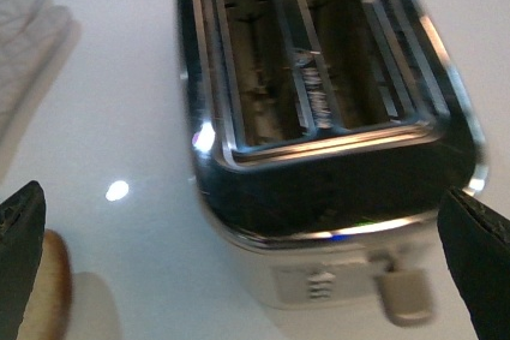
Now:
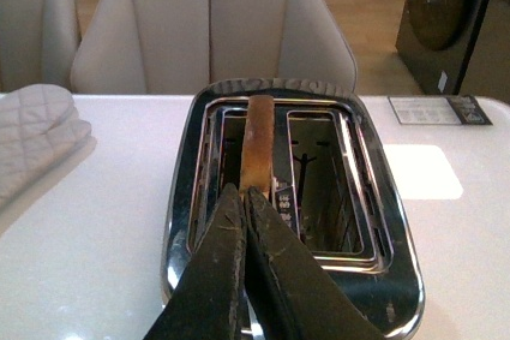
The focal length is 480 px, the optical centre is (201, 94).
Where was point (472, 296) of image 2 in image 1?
[502, 97]
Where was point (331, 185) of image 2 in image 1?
[352, 31]
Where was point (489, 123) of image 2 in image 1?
out of view
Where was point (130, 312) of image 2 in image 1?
[167, 195]
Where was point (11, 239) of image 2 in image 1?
[28, 151]
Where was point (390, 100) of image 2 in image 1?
out of view
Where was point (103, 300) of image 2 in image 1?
[138, 189]
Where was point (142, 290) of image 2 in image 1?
[173, 170]
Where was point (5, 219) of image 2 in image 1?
[14, 132]
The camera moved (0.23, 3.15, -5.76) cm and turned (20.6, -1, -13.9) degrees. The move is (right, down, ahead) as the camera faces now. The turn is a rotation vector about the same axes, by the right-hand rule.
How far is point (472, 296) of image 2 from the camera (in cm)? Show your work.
In image 1: (502, 97)
Lens distortion: small
Corrected for the turn = (502, 97) rotated by (-20.6, 1, 13.9) degrees = (512, 363)
Disparity in y = 363 - 296 = 67 px
Pixels from centre = 363 - 94 = 269 px
Depth = (focal length × move down - pixels from centre × move ahead) / disparity = (480 × 3.15 - 269 × (-5.76)) / 67 = (1512 - (-1549.44)) / 67 = 3061.44 / 67 = 45.7 cm
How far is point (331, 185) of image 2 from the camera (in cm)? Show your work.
In image 1: (352, 31)
Lens distortion: small
Corrected for the turn = (352, 31) rotated by (-20.6, 1, 13.9) degrees = (356, 246)
Disparity in y = 246 - 185 = 61 px
Pixels from centre = 246 - 94 = 152 px
Depth = (focal length × move down - pixels from centre × move ahead) / disparity = (480 × 3.15 - 152 × (-5.76)) / 61 = (1512 - (-875.52)) / 61 = 2387.52 / 61 = 39.1 cm
